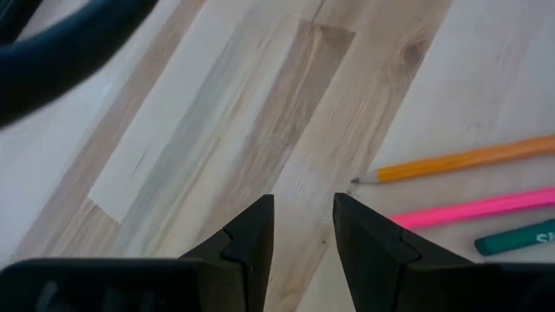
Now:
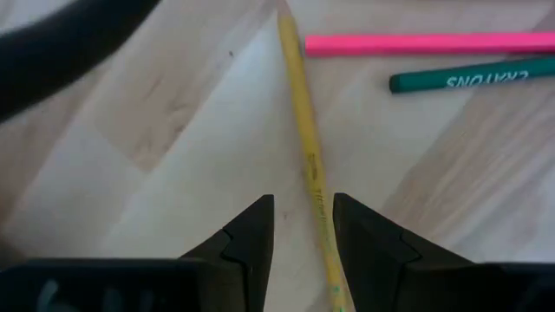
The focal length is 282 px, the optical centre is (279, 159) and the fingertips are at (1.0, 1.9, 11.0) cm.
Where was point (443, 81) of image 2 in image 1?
[533, 238]
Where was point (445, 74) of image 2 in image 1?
[532, 231]
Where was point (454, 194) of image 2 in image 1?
out of view
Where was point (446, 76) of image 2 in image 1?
[534, 233]
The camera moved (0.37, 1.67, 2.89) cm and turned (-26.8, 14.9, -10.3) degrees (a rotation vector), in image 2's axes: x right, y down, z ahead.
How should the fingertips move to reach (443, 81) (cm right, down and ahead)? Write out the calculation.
In image 1: (533, 238)
Lens distortion: too large to triangulate
Estimated depth ≈ 11.3 cm
Right of the camera = (x − centre x) × depth / focal length = (443 − 279) × 11.3 / 282 = 6.6 cm
Down from the camera = (y − centre y) × depth / focal length = (81 − 159) × 11.3 / 282 = -3.1 cm
From the fingertips = (right, down, depth) − fingertips = (6.6, -3.1, 11.3) − (1.0, 1.9, 11.0) = (5.6, -5.0, 0.3) cm
Would closing now pinch that exact spot? no
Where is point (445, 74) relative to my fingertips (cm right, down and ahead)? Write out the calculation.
In image 1: (532, 231)
Lens distortion: small
Without the rotation = (532, 231) rotated by (26.8, -14.9, 10.3) degrees = (415, 126)
Shift in y = 126 − 74 = 52 px
Pixels from centre = 126 − 159 = -33 px
Depth = (focal length × move down − pixels from centre × move ahead) / shift = (282 × 1.67 − (-33) × 2.89) / 52 = (470.94 − (-95.37)) / 52 = 566.31 / 52 = 10.9 cm
Right of the camera = (x − centre x) × depth / focal length = (445 − 279) × 10.9 / 282 = 6.4 cm
Down from the camera = (y − centre y) × depth / focal length = (74 − 159) × 10.9 / 282 = -3.3 cm
From the fingertips = (right, down, depth) − fingertips = (6.4, -3.3, 10.9) − (1.0, 1.9, 11.0) = (5.4, -5.2, -0.1) cm
Would closing now pinch that exact spot? no
